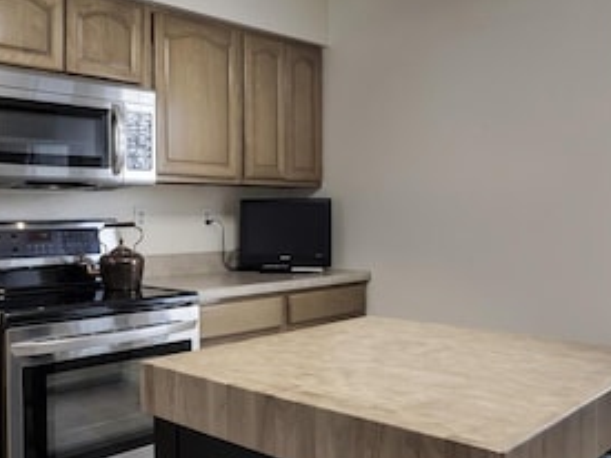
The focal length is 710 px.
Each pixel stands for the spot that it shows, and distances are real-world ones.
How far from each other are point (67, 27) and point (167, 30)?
50 cm

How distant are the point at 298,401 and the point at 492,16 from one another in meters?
2.53

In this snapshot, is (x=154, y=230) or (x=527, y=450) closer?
(x=527, y=450)

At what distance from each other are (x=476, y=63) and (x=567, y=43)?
0.41m

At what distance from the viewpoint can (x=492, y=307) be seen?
10.3 ft

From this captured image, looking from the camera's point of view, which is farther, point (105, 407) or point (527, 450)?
point (105, 407)

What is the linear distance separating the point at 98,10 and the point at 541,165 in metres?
1.93

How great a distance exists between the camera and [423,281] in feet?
11.2

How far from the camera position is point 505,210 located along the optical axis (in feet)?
10.2

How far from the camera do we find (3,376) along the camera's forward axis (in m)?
2.21

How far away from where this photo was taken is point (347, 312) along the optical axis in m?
3.57

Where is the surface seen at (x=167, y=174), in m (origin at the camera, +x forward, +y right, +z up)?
(3.09, -0.61, 0.24)

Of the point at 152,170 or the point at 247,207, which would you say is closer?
the point at 152,170

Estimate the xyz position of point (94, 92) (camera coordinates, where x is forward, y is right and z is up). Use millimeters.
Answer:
(2735, -834, 541)

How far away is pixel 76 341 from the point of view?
234cm

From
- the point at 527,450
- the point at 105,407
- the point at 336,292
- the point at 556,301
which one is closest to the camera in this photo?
the point at 527,450

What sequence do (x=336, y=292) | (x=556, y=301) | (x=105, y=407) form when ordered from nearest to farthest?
(x=105, y=407)
(x=556, y=301)
(x=336, y=292)

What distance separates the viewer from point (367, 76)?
143 inches

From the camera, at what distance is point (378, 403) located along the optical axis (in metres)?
1.04

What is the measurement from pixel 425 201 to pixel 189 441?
2.32 metres

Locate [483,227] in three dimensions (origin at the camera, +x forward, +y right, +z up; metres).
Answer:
(3.18, 0.79, 0.01)

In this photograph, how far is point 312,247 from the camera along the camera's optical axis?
3623 millimetres

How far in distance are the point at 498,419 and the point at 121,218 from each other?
2.52 meters
